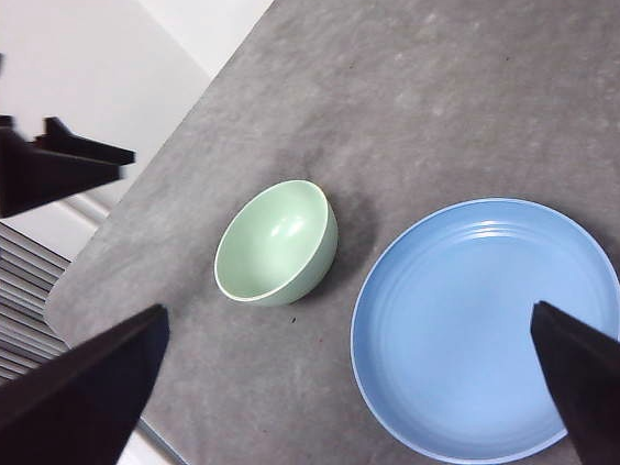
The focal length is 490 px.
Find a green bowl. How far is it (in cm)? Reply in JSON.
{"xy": [276, 251], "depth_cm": 53.7}
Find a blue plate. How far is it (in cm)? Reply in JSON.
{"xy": [446, 368], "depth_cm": 36.6}
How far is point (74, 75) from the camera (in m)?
1.214
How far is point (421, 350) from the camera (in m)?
0.382
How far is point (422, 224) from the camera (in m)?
0.429
